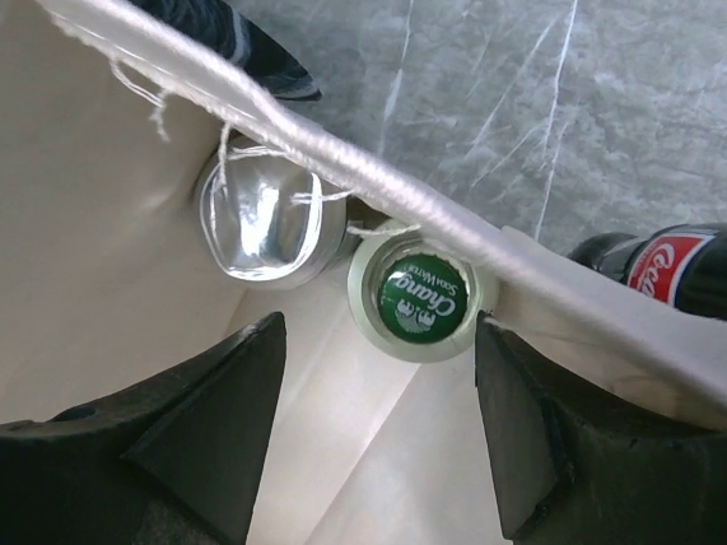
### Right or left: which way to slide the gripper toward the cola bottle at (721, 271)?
right

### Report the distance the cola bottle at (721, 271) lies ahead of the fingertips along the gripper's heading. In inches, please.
0.6in

